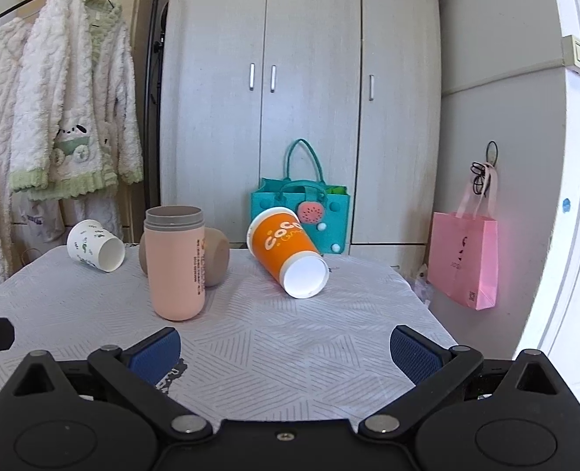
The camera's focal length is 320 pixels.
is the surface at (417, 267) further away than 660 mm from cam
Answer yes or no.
yes
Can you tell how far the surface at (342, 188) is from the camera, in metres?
1.090 m
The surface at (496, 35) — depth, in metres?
0.751 m
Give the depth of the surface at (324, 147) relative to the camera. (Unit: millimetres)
1136 mm
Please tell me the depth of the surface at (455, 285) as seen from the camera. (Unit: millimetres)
942 mm
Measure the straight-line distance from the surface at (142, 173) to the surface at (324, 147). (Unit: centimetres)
64.5 cm
